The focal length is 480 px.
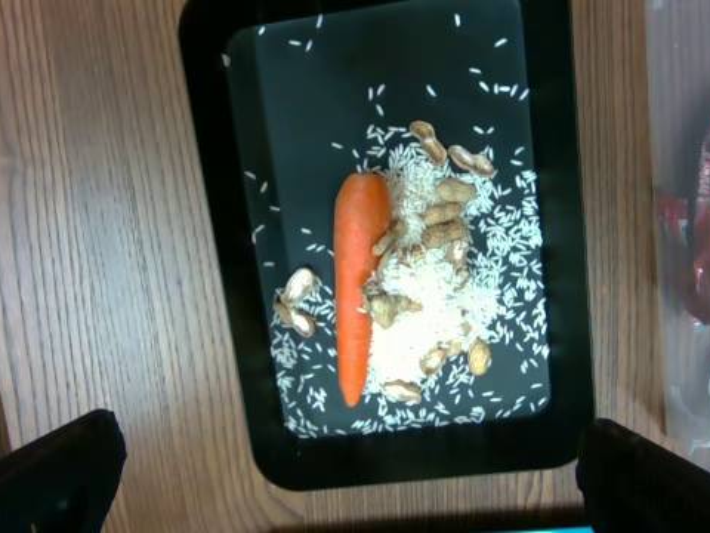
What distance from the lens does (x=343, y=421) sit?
0.990 ft

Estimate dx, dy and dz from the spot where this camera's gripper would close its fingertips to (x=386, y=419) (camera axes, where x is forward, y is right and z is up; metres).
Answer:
(0.205, 0.021, -0.062)

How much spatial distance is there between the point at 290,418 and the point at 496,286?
151 millimetres

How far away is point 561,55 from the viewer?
0.851ft

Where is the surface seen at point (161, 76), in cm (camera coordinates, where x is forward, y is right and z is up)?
(27.6, -11.1, 11.0)

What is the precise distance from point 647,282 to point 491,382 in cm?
10.8

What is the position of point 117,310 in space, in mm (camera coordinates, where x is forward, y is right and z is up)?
(299, -149, -27)

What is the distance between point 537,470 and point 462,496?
0.167ft

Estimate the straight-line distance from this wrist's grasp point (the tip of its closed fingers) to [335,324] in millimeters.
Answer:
195

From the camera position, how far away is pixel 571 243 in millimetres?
277

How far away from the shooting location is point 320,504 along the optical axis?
0.31 metres

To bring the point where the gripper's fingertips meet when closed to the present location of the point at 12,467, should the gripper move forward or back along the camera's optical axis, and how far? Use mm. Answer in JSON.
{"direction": "back", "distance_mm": 28}

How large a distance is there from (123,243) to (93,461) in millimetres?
234

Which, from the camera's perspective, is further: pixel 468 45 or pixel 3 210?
pixel 3 210

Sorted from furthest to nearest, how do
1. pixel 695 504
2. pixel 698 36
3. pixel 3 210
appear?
pixel 3 210 → pixel 698 36 → pixel 695 504

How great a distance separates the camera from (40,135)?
284 mm

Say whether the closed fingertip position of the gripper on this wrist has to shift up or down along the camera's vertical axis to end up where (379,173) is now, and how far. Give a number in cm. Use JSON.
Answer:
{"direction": "up", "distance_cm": 8.7}

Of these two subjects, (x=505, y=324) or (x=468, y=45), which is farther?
(x=505, y=324)

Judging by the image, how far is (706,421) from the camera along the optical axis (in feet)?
0.92

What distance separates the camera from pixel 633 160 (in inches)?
10.68

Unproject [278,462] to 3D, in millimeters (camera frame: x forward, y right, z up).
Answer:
(303, -48, -124)

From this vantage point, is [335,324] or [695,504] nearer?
[695,504]

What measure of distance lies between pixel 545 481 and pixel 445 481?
0.206 ft

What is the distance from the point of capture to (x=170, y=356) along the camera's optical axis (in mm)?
303

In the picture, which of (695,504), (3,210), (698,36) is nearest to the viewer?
(695,504)

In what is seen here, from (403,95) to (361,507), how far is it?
0.26 metres

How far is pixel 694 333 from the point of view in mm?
280
